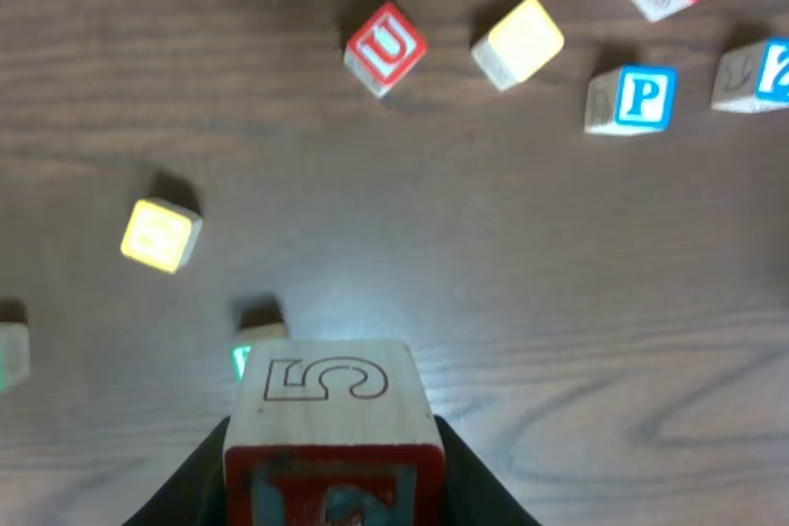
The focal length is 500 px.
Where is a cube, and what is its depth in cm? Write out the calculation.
Position in the image: (522, 43)
Endpoints: (499, 23), (538, 68)
Size in the image = sqrt((538 - 499)^2 + (68 - 23)^2) = 60 px
Real size: about 3.0 cm
Depth = focal length * real size / size in the image = 500 * 3.0 / 60 = 25.0 cm
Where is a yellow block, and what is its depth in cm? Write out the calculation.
Position in the image: (162, 226)
Endpoints: (128, 224), (193, 246)
Size in the image = sqrt((193 - 128)^2 + (246 - 224)^2) = 69 px
Real size: about 3.5 cm
Depth = focal length * real size / size in the image = 500 * 3.5 / 69 = 25.4 cm
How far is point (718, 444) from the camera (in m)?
0.320
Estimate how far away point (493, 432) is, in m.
0.315
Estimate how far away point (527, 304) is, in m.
0.302
